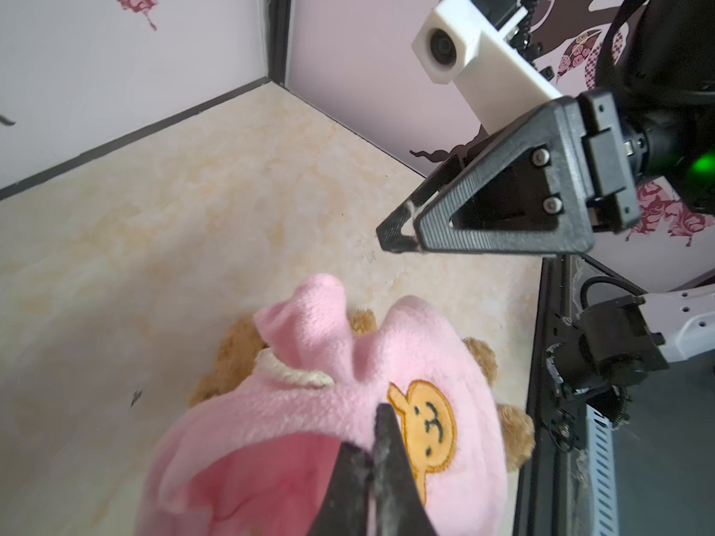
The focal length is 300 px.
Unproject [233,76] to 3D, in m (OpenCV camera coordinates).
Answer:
(-0.266, -0.387, 0.638)

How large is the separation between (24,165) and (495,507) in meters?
0.62

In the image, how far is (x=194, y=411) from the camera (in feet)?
0.35

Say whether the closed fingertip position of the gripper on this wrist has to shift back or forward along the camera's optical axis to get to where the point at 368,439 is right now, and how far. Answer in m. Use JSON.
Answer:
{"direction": "back", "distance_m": 0.018}

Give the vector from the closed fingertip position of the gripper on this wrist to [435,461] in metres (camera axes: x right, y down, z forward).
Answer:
(0.023, 0.013, 0.006)

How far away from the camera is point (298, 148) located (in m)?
0.58

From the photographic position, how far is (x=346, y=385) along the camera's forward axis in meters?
0.09

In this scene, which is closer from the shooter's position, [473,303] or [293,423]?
[293,423]

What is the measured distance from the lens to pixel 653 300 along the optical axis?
13.79 inches

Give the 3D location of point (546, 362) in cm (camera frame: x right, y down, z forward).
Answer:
(29.0, 13.4, 45.4)

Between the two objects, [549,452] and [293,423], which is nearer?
[293,423]

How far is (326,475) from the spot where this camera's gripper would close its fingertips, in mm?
21

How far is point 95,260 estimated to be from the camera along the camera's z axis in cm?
37.0

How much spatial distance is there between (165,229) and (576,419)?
0.62 m

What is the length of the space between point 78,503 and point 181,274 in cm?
21.6

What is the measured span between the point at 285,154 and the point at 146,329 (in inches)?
14.08

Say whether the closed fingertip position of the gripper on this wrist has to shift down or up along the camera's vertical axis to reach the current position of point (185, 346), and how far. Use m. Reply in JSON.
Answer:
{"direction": "down", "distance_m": 0.035}

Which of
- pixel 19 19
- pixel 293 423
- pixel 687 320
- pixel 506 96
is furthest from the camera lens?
pixel 19 19

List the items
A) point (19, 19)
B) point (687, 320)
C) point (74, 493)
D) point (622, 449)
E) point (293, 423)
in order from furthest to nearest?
point (622, 449) > point (19, 19) > point (687, 320) > point (74, 493) > point (293, 423)

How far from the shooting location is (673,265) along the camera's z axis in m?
0.58

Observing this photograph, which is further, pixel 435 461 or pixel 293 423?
pixel 435 461

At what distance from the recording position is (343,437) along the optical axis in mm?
77

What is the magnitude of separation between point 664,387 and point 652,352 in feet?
0.93

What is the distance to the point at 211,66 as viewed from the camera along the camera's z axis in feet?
1.93

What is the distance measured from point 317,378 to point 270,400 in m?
0.01

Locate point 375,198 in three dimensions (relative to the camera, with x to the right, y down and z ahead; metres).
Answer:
(0.035, -0.124, 0.566)

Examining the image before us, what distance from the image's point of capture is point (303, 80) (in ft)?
2.36
